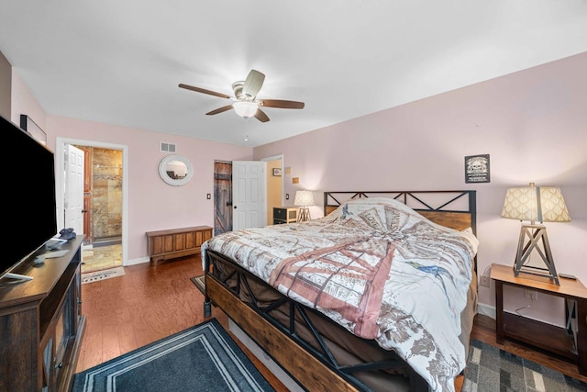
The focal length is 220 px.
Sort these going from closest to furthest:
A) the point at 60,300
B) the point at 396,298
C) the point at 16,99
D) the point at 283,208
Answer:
the point at 396,298, the point at 60,300, the point at 16,99, the point at 283,208

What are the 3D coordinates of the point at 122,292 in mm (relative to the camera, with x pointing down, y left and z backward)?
(1220, 2167, -2758)

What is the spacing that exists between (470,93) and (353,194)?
1799 millimetres

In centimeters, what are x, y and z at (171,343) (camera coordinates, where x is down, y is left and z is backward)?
(123, 101, -181)

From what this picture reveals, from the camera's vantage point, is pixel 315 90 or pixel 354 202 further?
pixel 354 202

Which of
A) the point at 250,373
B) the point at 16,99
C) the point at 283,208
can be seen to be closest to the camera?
the point at 250,373

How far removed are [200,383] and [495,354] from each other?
2.21 meters

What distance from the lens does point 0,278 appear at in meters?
0.90

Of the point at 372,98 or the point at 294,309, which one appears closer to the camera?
the point at 294,309

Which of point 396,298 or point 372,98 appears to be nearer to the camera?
point 396,298

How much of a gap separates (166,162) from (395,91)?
397cm

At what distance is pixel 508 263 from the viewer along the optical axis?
2.13m

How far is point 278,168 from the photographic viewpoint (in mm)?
5906

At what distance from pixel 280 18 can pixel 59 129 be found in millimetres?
3826

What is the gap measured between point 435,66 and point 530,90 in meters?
0.91

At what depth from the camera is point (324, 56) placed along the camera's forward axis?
6.09ft

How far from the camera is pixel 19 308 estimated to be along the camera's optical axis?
84 cm

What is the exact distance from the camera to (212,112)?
2449mm

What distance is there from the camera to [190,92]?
8.16ft

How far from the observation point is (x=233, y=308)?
1.81m

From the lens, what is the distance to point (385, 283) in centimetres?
102

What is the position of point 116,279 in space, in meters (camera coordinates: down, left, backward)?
(1.21, 2.58, -3.16)

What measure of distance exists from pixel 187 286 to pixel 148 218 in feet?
6.08
